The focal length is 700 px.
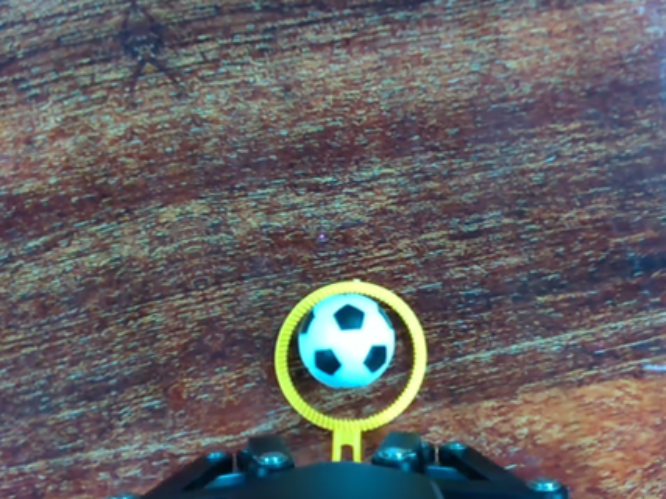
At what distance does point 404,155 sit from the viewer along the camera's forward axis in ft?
0.900

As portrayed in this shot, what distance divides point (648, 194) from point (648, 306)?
45 mm

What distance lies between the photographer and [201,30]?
0.269 m

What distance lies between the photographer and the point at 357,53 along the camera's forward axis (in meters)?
0.273

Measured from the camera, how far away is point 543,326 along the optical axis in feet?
0.914

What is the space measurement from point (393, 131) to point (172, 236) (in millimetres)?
94

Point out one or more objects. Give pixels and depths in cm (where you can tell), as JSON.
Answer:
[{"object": "bubble ring", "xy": [283, 370]}, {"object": "ball", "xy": [348, 342], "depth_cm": 24.0}]

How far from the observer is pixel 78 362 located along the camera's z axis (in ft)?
0.876

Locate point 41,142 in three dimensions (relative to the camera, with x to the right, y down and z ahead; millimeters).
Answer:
(-109, -40, 265)

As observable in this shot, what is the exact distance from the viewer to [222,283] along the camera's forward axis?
0.270m

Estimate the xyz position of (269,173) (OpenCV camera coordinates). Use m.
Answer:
(-0.025, -0.029, 0.271)

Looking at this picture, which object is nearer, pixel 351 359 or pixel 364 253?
pixel 351 359

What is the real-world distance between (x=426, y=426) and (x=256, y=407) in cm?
6.7

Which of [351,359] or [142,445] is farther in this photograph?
[142,445]

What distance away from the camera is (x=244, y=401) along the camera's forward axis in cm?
27.1

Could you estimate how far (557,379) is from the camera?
27.9 cm

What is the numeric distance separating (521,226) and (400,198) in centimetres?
5.0
